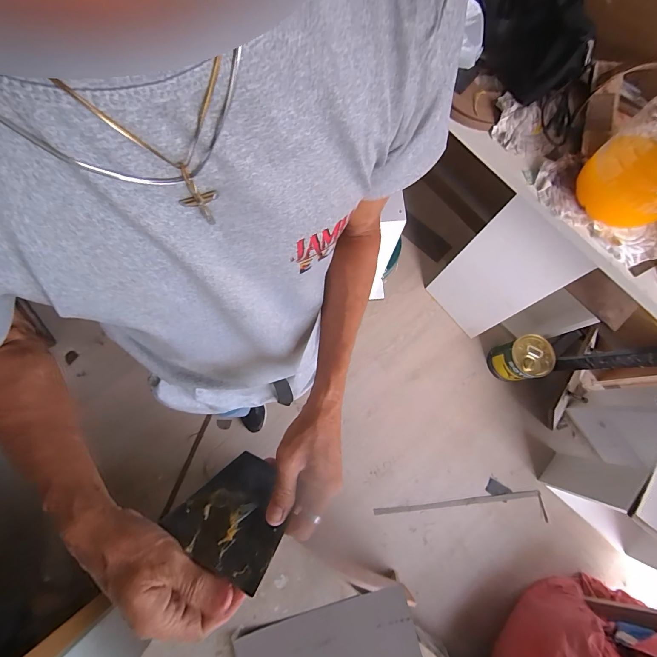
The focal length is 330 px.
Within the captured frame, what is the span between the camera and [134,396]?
4.677 ft

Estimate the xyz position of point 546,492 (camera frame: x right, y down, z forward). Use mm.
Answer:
(900, 680, 1355)

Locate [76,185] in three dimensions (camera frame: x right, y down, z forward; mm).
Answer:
(-115, -65, 149)

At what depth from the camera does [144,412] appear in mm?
1420

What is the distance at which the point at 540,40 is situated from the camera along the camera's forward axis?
2.502 ft

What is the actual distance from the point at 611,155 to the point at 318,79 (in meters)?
0.82

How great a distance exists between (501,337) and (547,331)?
183mm

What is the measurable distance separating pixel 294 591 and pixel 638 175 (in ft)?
3.73

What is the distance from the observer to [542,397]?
1.37 m

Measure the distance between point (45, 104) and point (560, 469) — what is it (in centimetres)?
176.5

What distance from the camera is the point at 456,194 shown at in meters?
1.58

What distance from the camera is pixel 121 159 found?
147 mm

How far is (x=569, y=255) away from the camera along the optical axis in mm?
897

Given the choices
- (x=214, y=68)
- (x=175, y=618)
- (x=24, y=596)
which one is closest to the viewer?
(x=214, y=68)

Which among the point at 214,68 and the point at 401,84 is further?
the point at 401,84

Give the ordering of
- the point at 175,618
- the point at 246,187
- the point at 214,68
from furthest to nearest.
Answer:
the point at 175,618
the point at 246,187
the point at 214,68

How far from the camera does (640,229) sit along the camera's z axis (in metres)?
0.75

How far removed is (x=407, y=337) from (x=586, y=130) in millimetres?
901

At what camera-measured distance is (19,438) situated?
28.8cm

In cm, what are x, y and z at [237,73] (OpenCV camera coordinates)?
(-3.8, -10.8, 13.9)

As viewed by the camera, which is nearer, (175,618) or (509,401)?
(175,618)

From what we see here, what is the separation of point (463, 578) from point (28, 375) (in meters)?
1.57

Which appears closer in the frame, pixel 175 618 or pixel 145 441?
pixel 175 618
